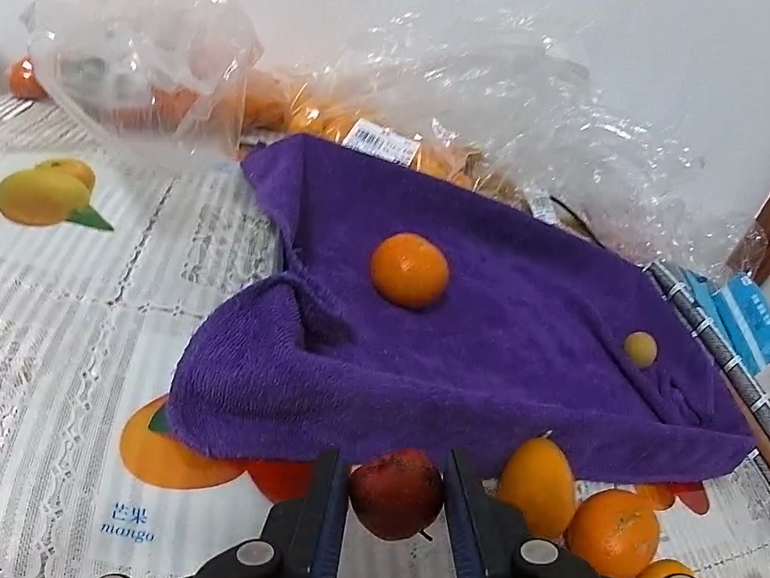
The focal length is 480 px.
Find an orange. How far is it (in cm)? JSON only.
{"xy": [408, 267], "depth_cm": 23.7}
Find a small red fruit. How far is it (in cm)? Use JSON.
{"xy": [395, 489], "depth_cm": 10.6}
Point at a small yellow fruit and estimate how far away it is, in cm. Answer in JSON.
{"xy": [539, 482], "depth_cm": 16.9}
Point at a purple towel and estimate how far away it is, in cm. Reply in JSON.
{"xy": [304, 363], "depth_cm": 14.8}
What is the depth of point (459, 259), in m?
0.33
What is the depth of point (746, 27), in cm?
39.9
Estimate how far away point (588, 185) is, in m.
0.47
